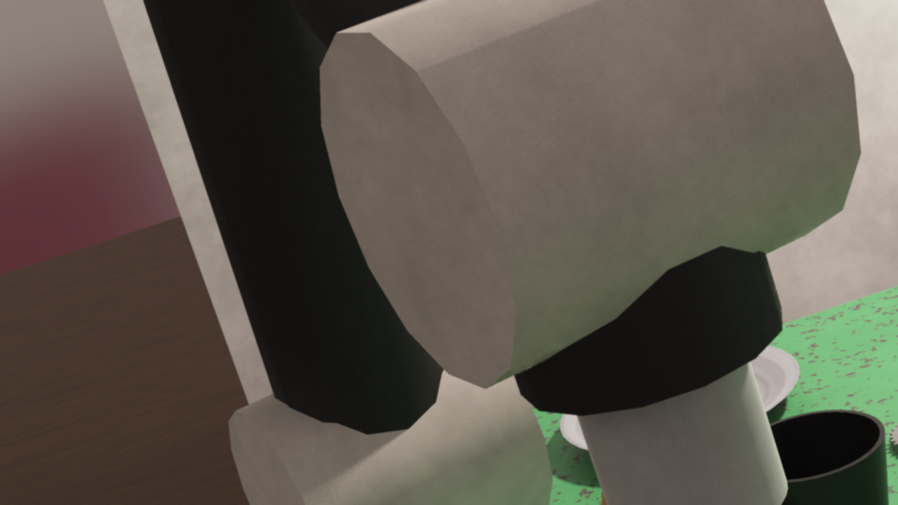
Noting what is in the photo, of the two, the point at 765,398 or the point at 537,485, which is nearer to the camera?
the point at 537,485

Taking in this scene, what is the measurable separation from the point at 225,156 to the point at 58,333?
160.45 inches

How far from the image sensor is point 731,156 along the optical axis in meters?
0.460

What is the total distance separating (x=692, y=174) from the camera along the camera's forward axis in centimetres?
45.5

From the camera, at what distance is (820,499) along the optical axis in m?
0.947

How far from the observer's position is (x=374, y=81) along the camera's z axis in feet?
1.524

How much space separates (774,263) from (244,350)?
1.764 feet

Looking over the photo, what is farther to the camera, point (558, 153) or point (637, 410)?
point (637, 410)

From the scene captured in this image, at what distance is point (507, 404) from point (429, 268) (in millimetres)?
312

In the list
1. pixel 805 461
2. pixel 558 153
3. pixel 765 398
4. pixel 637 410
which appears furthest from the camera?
pixel 765 398

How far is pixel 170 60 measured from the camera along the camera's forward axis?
72.8 cm

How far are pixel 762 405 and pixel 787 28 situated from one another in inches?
4.70

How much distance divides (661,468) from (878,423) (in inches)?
20.39

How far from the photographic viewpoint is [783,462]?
1.024 metres

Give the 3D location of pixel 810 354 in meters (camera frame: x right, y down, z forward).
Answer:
(0.280, 0.079, 1.309)

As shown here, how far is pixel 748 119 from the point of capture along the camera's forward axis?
459 mm

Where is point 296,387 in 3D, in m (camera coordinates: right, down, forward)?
(-0.069, 0.061, 0.769)

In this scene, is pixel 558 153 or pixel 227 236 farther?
pixel 227 236

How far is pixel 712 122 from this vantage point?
45.5 centimetres

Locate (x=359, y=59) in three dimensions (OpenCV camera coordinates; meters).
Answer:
(-0.025, -0.053, 0.468)

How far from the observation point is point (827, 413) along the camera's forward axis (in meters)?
1.017

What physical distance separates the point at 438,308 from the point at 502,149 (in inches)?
2.87

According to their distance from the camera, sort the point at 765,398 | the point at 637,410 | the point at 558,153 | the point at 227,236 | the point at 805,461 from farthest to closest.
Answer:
the point at 765,398, the point at 805,461, the point at 227,236, the point at 637,410, the point at 558,153
